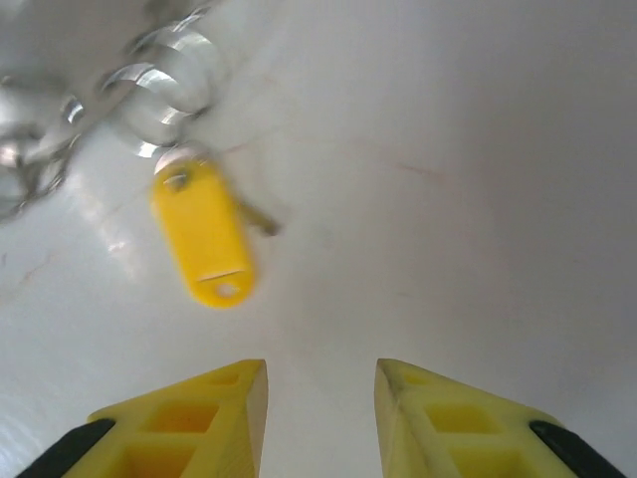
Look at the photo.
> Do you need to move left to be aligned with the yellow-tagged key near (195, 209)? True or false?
true
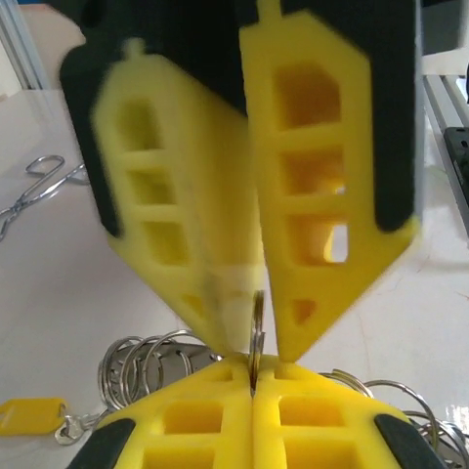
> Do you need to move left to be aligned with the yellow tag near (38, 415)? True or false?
true
